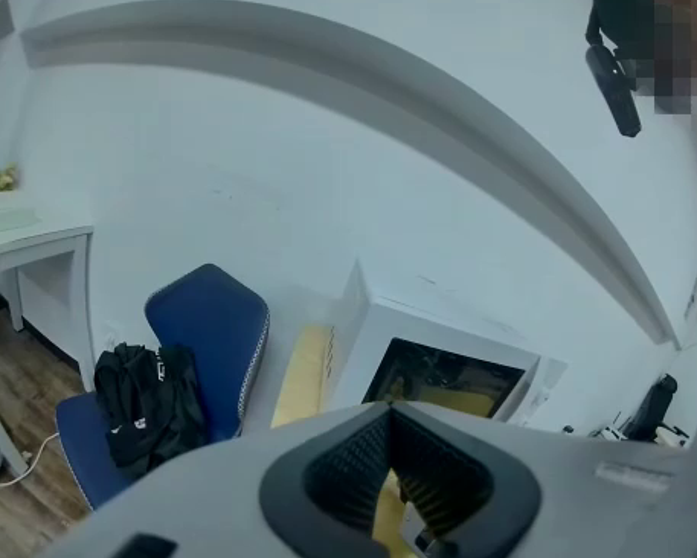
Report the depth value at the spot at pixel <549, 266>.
~71.3 centimeters
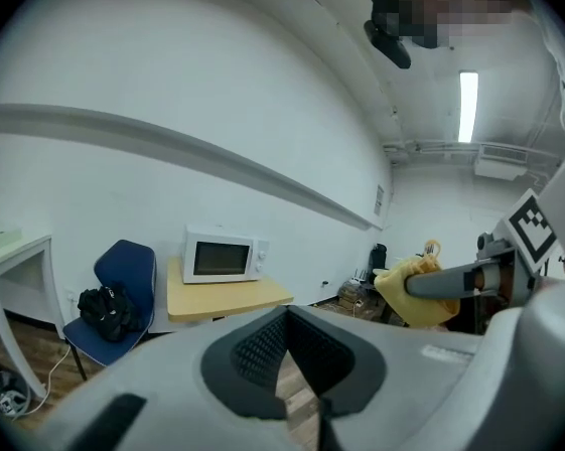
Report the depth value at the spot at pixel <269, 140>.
~106.5 centimeters
